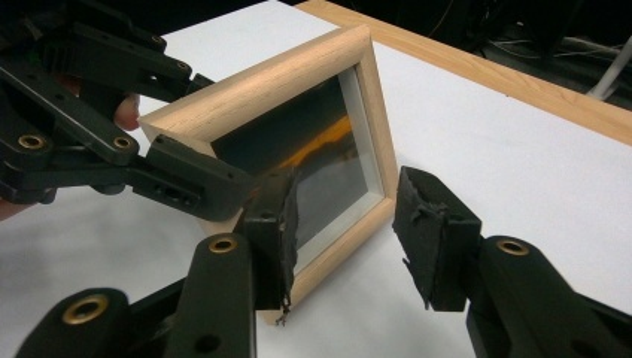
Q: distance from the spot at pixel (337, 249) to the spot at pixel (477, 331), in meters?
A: 0.119 meters
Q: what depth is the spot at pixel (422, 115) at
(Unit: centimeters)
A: 31.1 centimeters
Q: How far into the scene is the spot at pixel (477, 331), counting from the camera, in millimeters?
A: 69 millimeters
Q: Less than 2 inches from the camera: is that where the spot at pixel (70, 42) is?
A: No
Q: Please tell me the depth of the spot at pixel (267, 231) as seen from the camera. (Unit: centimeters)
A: 7.0 centimeters
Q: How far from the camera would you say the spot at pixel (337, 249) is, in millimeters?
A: 185 millimeters
